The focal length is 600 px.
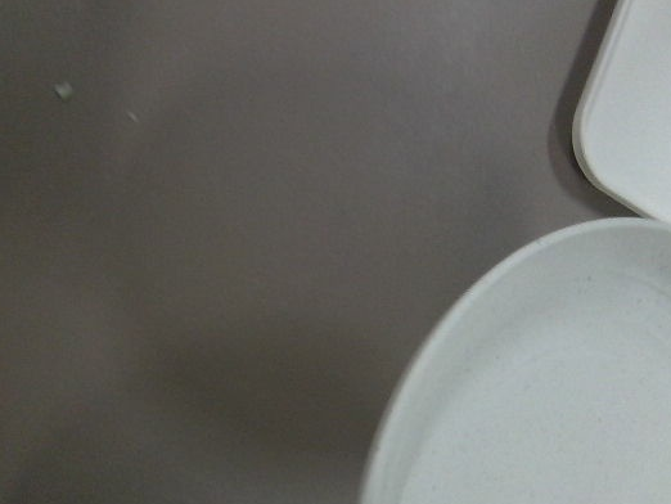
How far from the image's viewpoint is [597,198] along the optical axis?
14.93 inches

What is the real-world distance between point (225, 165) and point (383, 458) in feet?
0.565

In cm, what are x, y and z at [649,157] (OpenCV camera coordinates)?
(19.9, -6.0, 38.9)

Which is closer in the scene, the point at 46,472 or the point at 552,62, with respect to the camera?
the point at 46,472

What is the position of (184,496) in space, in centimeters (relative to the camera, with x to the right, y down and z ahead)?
(-7.1, 11.6, 27.7)

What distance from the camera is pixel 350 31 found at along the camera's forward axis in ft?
1.048

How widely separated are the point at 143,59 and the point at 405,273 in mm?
170

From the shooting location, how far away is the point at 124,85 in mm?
275

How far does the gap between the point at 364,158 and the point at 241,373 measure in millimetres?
129

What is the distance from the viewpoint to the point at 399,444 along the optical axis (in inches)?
6.83

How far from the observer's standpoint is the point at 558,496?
195 millimetres

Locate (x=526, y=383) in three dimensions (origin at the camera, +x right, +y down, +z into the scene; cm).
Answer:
(6.1, 4.2, 19.4)

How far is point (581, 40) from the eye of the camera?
0.378m

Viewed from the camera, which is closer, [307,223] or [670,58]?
[307,223]

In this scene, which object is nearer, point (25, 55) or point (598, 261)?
point (598, 261)

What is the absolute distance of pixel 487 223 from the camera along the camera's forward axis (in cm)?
34.8

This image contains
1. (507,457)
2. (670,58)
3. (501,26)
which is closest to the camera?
(507,457)

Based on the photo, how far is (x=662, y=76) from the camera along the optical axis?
39.5 centimetres

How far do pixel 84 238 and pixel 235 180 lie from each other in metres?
0.076

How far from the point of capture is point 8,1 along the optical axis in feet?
0.846

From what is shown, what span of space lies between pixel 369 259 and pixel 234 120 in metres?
0.099

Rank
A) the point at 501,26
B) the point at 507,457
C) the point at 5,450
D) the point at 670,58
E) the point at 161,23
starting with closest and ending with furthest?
the point at 507,457, the point at 5,450, the point at 161,23, the point at 501,26, the point at 670,58

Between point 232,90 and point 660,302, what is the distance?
0.680 feet
